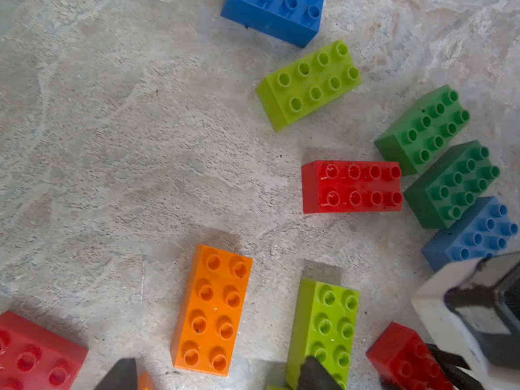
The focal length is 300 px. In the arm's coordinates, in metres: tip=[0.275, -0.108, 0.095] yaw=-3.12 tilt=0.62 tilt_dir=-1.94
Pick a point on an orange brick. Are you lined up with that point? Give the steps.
Orange brick: pixel (211, 310)
Where the gripper would land, going straight down: (186, 312)
Error right in the picture ≈ 0.013 m
Error up in the picture ≈ 0.000 m
Picture right, in the arm's axes = (cos(yaw), sin(yaw)) = (cos(-3.12), sin(-3.12)) = (-1.000, -0.022)
Picture up, in the arm's axes = (-sin(yaw), cos(yaw)) = (0.022, -1.000)
Move = error right × picture right + error up × picture up = 0.013 × (-1.000, -0.022) + 0.000 × (0.022, -1.000) = (-0.013, 0.000) m
Goal = tip + move = (0.275, -0.108) + (-0.013, 0.000) = (0.262, -0.108) m
Length of the move = √((-0.013)² + 0.000²) = 0.013 m
Lined up (within 0.02 m)? 0.013 < 0.02, so yes
